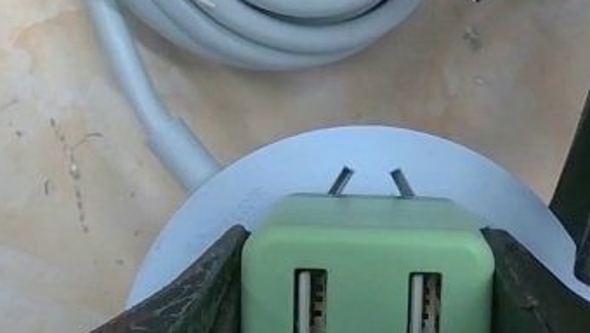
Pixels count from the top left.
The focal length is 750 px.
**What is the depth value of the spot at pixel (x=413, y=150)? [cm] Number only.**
15.9

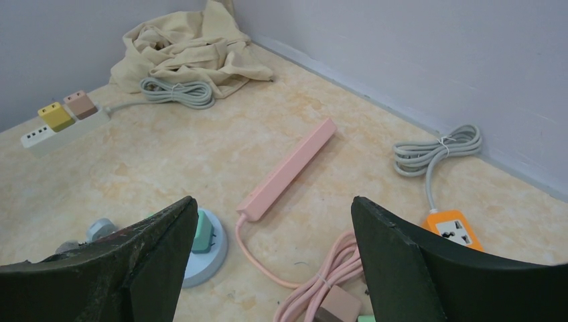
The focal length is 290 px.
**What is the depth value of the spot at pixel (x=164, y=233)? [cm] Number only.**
10.6

